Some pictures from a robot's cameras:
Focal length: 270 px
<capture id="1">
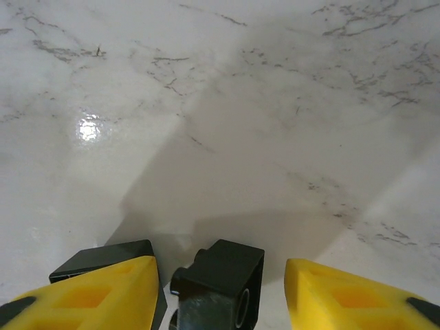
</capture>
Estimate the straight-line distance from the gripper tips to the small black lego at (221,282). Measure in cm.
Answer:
1.6 cm
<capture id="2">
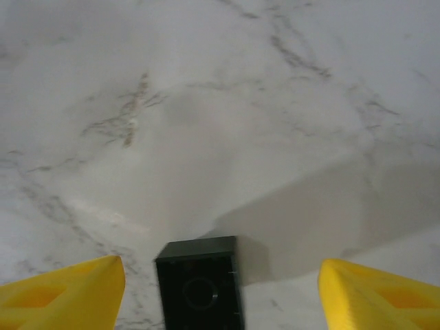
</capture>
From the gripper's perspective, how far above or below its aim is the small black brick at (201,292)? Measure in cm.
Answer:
1.5 cm down
